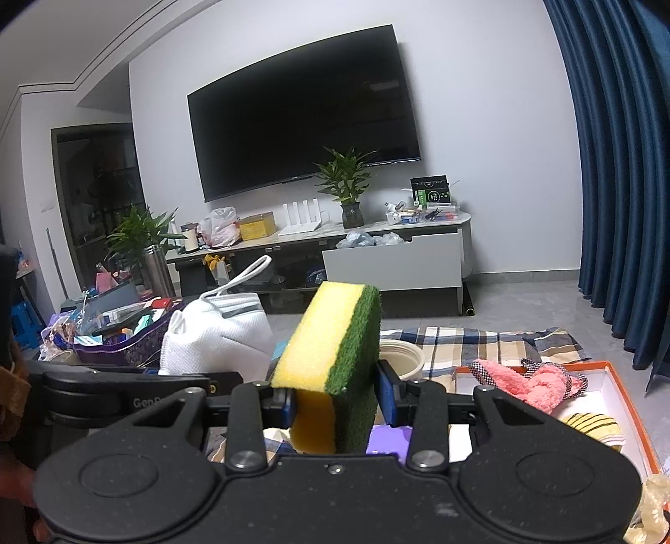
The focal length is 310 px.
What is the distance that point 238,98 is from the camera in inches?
66.87

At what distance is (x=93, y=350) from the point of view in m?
0.500

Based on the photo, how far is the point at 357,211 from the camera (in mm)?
1593

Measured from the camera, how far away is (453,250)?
1276 millimetres

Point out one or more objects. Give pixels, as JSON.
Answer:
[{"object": "orange-rimmed white box lid", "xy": [616, 376]}]

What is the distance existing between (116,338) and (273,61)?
1.842m

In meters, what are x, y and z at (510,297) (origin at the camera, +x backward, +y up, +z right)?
(-1.487, -0.045, 0.946)

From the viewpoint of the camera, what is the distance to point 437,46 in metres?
1.279

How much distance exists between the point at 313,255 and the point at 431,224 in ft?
2.121

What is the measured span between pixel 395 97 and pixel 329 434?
5.729 ft

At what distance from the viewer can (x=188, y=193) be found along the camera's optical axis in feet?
7.251

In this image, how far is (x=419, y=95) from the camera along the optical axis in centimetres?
144.2

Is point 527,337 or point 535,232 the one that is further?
point 535,232

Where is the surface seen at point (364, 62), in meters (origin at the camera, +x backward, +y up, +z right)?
(-1.391, 1.264, 0.163)

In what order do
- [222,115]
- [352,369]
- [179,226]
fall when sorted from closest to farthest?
1. [352,369]
2. [222,115]
3. [179,226]

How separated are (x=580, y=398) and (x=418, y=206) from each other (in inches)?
56.95

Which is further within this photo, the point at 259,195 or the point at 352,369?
the point at 259,195

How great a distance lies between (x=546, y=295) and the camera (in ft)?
4.617
